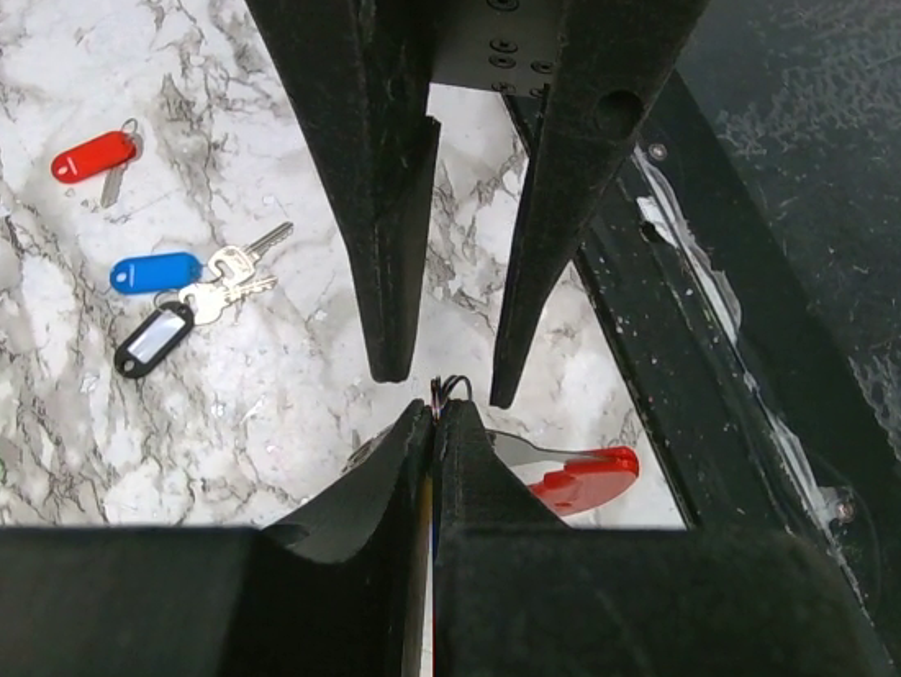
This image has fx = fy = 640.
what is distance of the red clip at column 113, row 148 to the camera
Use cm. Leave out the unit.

38.0

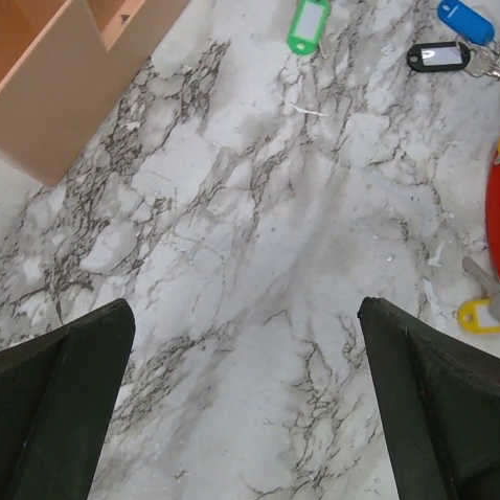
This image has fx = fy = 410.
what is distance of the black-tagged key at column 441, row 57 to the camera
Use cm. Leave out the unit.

30.0

